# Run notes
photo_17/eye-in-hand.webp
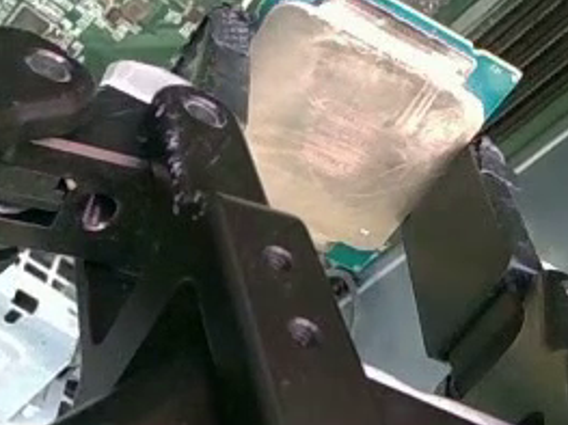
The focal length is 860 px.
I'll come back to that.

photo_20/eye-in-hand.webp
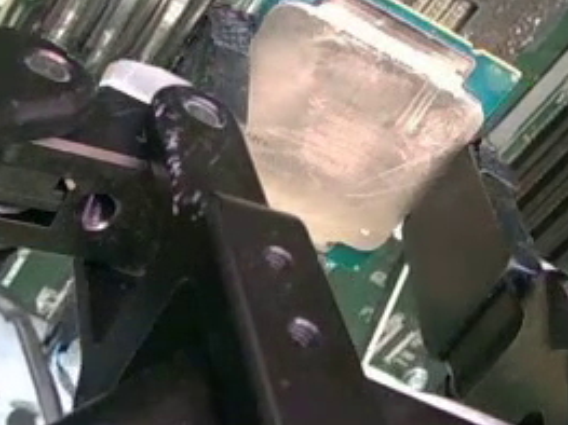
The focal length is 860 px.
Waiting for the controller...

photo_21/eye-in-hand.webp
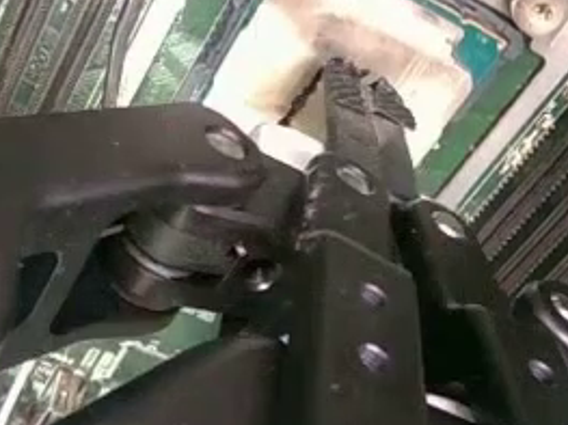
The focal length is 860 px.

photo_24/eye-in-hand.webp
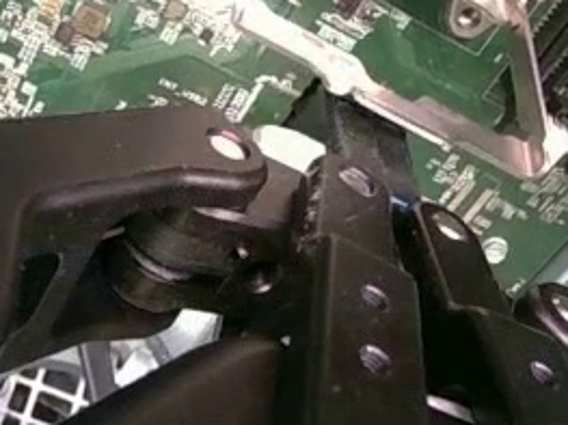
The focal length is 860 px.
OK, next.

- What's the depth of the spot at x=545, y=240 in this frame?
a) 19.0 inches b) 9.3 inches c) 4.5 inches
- b
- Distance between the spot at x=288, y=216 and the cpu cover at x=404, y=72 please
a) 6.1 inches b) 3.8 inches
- b
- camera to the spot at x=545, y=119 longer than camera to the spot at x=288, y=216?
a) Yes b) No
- a
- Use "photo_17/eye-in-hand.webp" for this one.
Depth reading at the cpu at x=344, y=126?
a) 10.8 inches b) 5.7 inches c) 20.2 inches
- b
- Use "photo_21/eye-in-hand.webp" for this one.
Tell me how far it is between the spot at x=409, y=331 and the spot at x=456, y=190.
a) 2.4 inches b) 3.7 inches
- b
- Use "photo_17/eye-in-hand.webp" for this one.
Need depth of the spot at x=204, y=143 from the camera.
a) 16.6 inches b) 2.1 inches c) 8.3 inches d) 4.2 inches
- d
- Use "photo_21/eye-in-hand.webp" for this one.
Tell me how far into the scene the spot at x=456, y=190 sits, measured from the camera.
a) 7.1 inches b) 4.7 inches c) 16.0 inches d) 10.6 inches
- a
